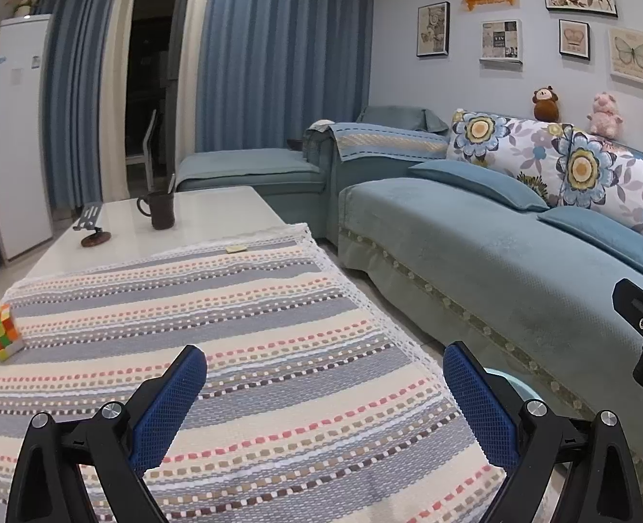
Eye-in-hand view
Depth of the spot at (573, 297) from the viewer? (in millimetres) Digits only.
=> 472
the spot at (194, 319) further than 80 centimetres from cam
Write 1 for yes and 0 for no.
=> 0
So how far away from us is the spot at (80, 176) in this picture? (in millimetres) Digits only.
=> 1674
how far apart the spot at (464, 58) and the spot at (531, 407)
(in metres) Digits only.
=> 2.135
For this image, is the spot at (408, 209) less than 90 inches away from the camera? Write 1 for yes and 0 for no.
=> 1
